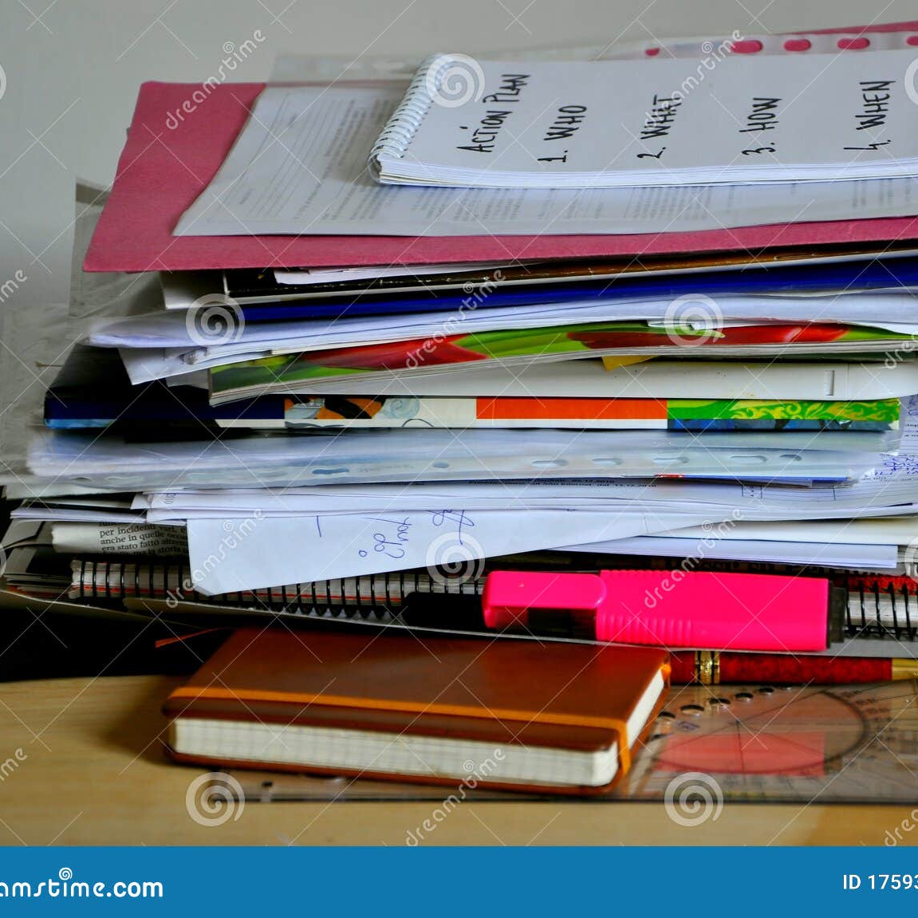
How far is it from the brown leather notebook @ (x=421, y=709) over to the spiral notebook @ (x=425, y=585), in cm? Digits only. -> 6.6
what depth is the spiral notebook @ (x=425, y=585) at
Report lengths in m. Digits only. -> 0.636
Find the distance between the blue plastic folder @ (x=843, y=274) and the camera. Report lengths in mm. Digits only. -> 591
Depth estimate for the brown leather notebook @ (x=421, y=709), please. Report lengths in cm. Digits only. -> 57.9
